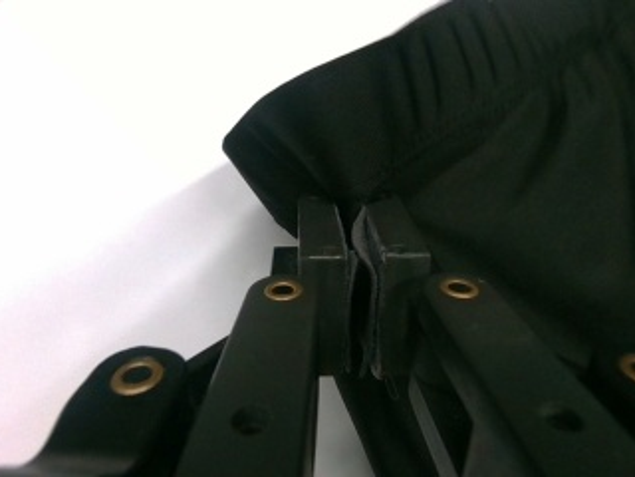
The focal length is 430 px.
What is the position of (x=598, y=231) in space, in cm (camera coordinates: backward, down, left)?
(-16.4, -0.3, -10.7)

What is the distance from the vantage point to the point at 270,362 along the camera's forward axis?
6.0 cm

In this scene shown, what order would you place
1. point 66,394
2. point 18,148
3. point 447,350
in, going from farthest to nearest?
point 18,148 > point 66,394 > point 447,350

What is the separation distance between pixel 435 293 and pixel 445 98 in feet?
0.380

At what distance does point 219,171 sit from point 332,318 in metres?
0.079

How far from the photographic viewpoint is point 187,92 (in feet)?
0.512

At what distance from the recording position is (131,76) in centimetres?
15.8

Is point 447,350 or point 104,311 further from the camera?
point 104,311

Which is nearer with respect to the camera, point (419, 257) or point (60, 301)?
point (419, 257)

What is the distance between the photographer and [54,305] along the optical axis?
127 millimetres

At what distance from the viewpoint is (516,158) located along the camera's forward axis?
170 millimetres

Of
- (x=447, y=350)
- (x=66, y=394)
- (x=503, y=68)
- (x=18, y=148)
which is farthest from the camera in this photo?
(x=503, y=68)

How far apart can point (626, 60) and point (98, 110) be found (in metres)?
0.223

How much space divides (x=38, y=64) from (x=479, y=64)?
0.172 meters

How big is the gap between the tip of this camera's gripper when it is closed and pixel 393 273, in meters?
0.030

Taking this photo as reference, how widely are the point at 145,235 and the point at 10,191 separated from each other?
0.162ft

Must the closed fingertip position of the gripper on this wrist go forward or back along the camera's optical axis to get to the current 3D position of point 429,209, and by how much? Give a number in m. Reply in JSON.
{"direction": "forward", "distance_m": 0.045}

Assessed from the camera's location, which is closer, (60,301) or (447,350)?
(447,350)

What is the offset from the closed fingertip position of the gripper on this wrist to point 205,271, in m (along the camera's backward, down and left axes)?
(-0.020, 0.008, 0.043)

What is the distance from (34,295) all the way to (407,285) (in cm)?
11.2

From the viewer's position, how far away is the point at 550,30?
7.45 inches

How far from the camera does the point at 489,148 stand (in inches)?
6.66

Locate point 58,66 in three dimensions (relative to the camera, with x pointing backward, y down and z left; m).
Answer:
(-0.159, -0.064, 0.097)

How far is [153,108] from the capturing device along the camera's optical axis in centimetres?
15.3

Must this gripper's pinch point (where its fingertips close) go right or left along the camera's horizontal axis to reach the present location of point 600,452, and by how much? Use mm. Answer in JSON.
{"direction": "right", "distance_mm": 22}

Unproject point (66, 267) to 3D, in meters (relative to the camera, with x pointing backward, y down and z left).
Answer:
(-0.132, 0.009, 0.077)

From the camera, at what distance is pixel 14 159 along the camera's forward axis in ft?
0.475
